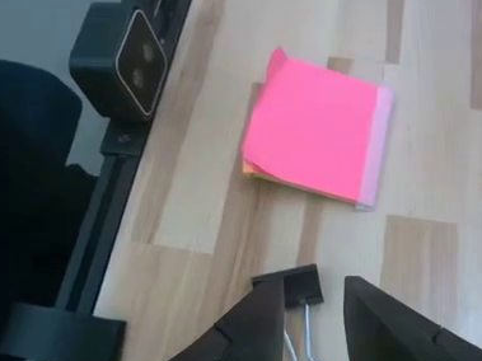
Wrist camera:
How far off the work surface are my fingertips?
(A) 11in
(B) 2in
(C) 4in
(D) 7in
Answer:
C
